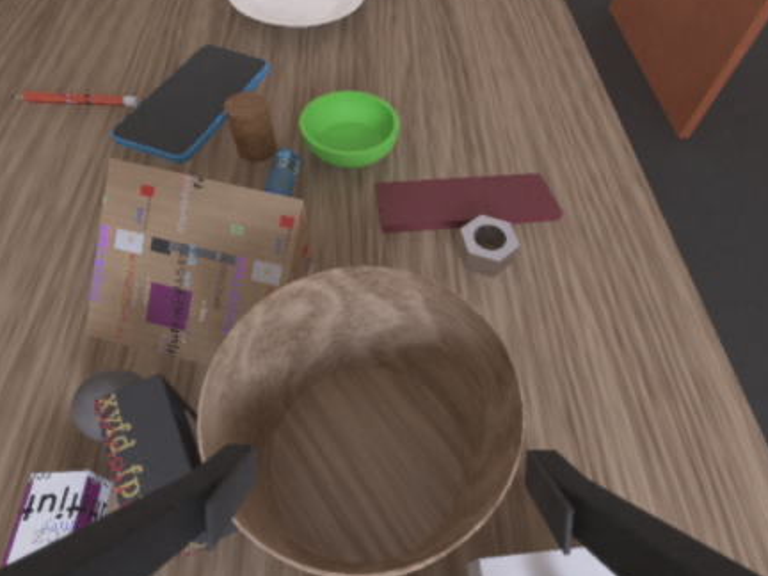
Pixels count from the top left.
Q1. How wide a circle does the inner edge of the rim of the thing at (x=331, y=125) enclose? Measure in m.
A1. approx. 0.073m

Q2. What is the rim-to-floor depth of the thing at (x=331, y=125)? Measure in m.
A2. approx. 0.021m

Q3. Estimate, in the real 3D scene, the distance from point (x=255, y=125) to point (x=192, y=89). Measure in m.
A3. approx. 0.111m

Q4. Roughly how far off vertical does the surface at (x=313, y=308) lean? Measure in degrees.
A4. approx. 3°

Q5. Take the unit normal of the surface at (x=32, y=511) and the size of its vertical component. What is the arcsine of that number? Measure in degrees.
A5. approx. 90°

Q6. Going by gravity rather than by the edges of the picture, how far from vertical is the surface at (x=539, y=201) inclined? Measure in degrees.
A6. approx. 81°

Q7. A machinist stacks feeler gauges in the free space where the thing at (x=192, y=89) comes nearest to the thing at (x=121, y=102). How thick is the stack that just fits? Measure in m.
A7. approx. 0.006m

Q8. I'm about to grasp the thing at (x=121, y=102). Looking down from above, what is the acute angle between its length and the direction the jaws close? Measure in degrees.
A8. approx. 2°

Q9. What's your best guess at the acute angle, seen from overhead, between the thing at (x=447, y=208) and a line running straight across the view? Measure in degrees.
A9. approx. 7°

